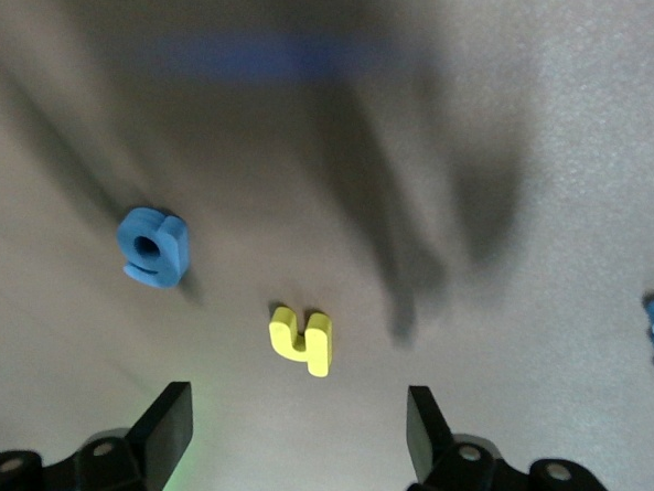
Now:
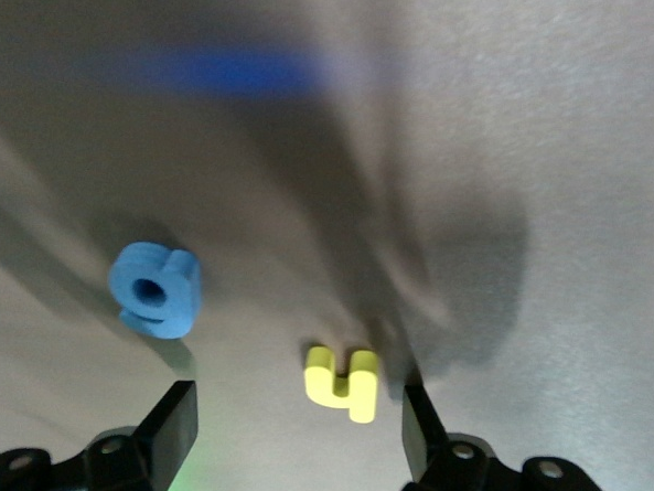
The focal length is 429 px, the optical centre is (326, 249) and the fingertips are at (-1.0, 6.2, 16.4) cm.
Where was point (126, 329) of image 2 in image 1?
[129, 276]
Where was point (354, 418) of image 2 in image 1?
[312, 372]
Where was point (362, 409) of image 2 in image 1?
[318, 364]
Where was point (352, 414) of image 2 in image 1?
[310, 367]
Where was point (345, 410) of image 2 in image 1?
[304, 363]
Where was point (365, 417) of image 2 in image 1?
[321, 371]
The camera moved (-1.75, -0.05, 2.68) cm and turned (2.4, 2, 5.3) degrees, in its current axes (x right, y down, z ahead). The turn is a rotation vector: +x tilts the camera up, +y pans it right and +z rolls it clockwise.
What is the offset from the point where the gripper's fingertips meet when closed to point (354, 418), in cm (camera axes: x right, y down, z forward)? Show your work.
Match in image 1: (312, 372)
Lens distortion: small
Corrected for the turn = (312, 372) rotated by (-2.4, -2, -5.3) degrees = (309, 393)
Parallax in x = 309 - 354 = -45 px
Pixels from centre = 309 - 326 = -17 px
Depth = (focal length × move right - pixels from centre × move ahead) / parallax = (429 × (-1.75) - (-17) × 2.68) / (-45) = (-750.75 - (-45.56)) / (-45) = -705.19 / (-45) = 15.7 cm
Right of the camera = (x - centre x) × depth / focal length = (354 - 326) × 15.7 / 429 = 1.0 cm
Down from the camera = (y - centre y) × depth / focal length = (418 - 249) × 15.7 / 429 = 6.2 cm
From the fingertips = (right, down, depth) - fingertips = (1.0, 6.2, 15.7) - (-1.0, 6.2, 16.4) = (2.0, 0.0, -0.7) cm
Would the fingertips close on that exact spot? maybe
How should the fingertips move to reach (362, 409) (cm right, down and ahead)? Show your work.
Match in image 1: (318, 364)
Lens distortion: small
Corrected for the turn = (318, 364) rotated by (-2.4, -2, -5.3) degrees = (314, 385)
Parallax in x = 314 - 362 = -48 px
Pixels from centre = 314 - 326 = -12 px
Depth = (focal length × move right - pixels from centre × move ahead) / parallax = (429 × (-1.75) - (-12) × 2.68) / (-48) = (-750.75 - (-32.16)) / (-48) = -718.59 / (-48) = 15.0 cm
Right of the camera = (x - centre x) × depth / focal length = (362 - 326) × 15.0 / 429 = 1.3 cm
Down from the camera = (y - centre y) × depth / focal length = (409 - 249) × 15.0 / 429 = 5.6 cm
From the fingertips = (right, down, depth) - fingertips = (1.3, 5.6, 15.0) - (-1.0, 6.2, 16.4) = (2.3, -0.6, -1.4) cm
Would the fingertips close on that exact spot? maybe
